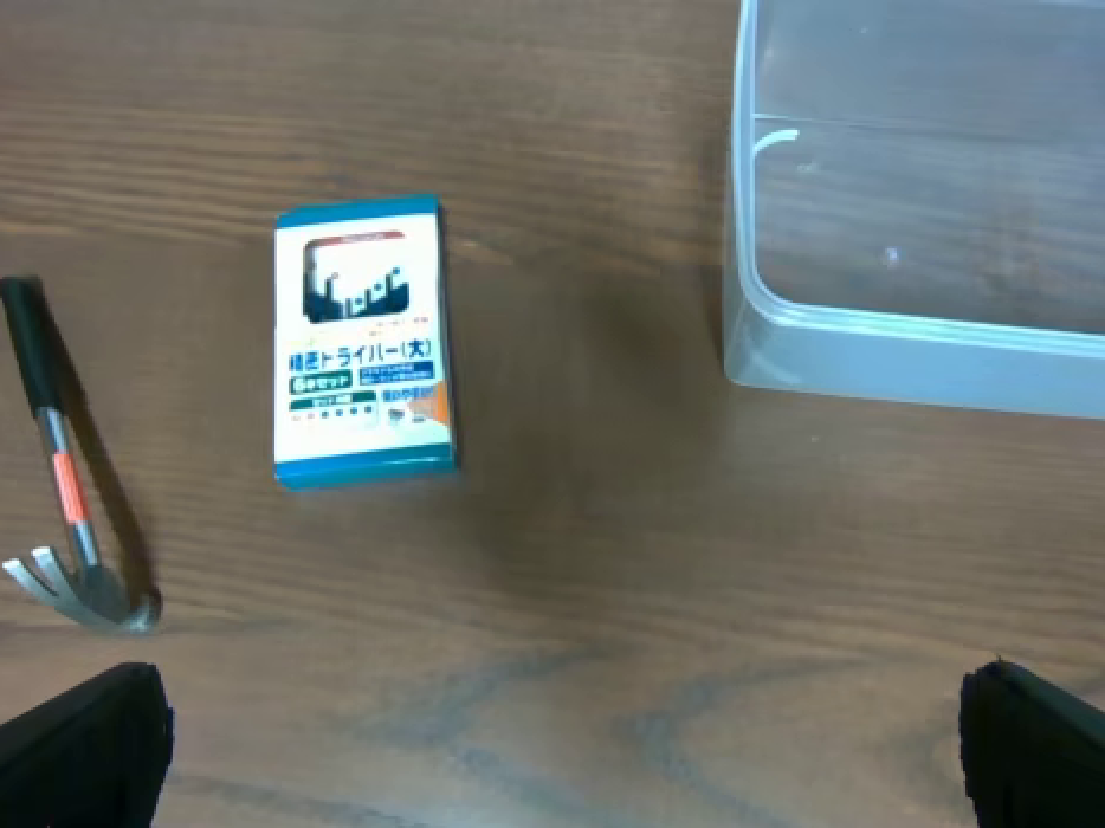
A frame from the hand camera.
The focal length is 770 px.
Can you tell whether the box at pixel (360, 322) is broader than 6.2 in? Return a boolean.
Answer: False
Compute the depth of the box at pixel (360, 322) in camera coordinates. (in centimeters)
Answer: 34.8 cm
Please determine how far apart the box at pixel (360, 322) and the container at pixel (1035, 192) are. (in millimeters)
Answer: 356 mm
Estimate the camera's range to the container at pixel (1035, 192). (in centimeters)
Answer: 40.8 cm
